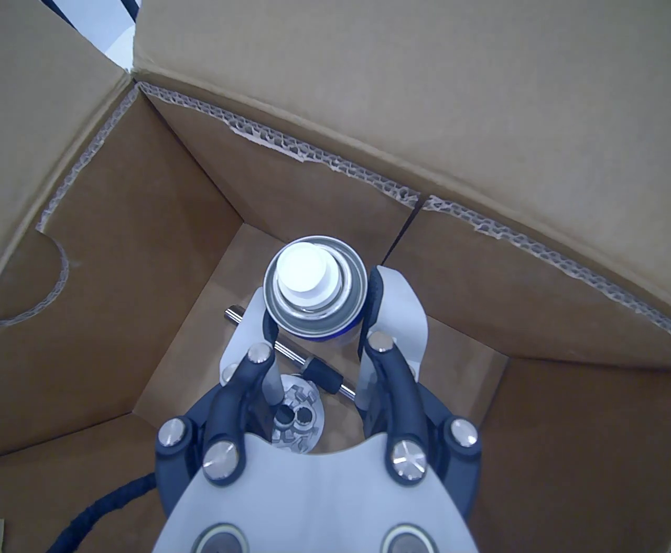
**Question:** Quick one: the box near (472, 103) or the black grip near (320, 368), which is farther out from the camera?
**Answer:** black grip

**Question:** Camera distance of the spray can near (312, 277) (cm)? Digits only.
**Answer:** 8.9

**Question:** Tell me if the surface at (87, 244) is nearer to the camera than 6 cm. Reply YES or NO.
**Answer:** NO.

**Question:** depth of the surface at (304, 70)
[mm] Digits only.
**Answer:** 90

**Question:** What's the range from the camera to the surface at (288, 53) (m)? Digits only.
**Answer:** 0.090

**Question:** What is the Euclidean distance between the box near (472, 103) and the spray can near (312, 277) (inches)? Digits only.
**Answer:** 3.1

